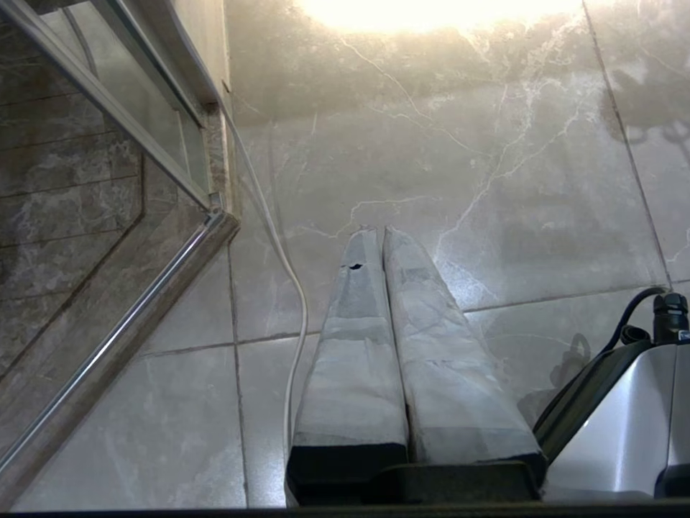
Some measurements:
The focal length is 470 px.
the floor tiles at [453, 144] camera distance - 68 cm.
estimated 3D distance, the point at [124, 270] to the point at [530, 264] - 54 cm.
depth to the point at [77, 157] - 67 cm.
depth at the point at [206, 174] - 65 cm.
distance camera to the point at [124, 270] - 62 cm.
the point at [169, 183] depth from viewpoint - 65 cm.
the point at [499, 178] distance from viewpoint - 66 cm.
